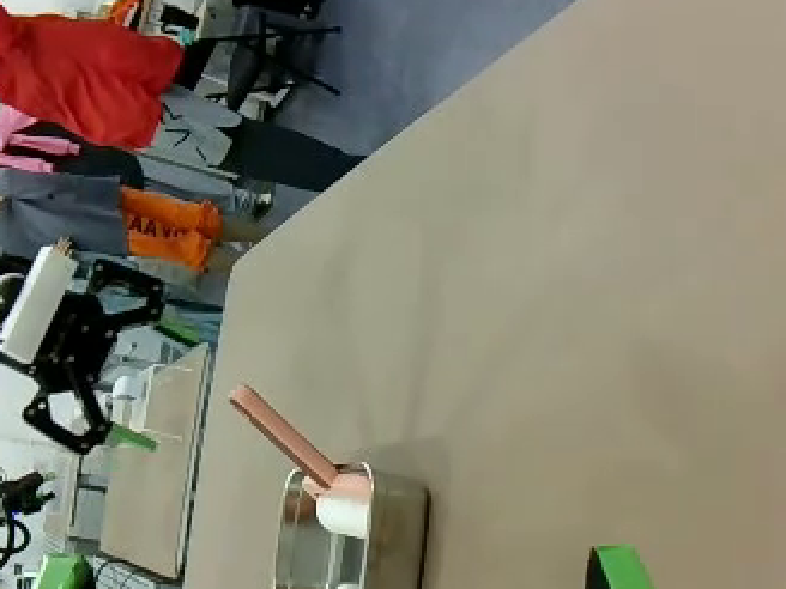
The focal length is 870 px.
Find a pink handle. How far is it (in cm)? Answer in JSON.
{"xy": [248, 403], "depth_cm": 66.8}
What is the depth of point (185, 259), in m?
3.541
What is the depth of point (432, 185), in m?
0.774
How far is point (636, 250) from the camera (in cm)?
51.1
